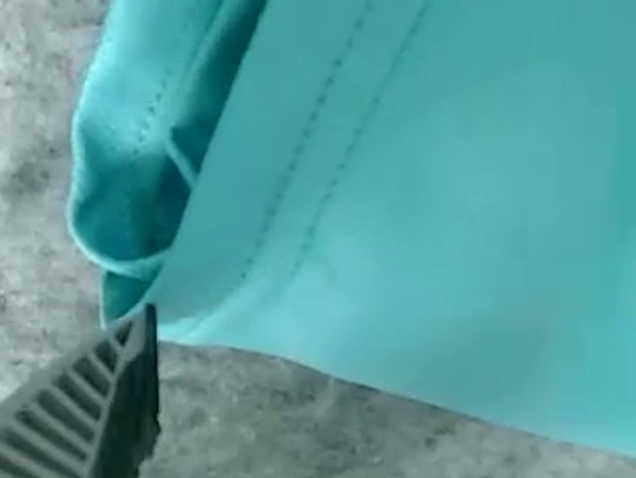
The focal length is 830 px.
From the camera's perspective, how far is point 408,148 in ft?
0.45

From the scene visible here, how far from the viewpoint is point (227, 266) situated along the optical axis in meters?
0.15

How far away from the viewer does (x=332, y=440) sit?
0.19m

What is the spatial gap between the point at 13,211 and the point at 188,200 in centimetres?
3.3

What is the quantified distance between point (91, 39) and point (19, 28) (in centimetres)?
1.1

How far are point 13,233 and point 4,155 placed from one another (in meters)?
0.02

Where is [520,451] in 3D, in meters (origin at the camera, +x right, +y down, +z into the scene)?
(0.044, 0.047, 0.193)

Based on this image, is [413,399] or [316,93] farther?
[413,399]

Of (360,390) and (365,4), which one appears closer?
(365,4)

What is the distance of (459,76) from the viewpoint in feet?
0.42

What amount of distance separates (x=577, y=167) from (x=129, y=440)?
0.273ft

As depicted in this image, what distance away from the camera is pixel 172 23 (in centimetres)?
11.9

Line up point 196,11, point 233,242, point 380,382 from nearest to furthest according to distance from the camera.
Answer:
1. point 196,11
2. point 233,242
3. point 380,382

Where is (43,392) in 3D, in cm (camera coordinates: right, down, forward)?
(-3.4, 1.9, 10.2)

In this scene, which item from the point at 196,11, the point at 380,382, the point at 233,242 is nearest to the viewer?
the point at 196,11

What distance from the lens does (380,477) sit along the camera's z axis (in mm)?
200

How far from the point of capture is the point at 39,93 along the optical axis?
12.8 cm

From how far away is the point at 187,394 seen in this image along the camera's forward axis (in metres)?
0.18

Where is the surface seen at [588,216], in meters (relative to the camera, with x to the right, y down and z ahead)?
(0.046, -0.004, 0.147)

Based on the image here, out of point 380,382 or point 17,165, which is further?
point 380,382

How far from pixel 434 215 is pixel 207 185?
0.130 feet

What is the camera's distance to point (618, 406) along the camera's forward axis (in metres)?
0.18
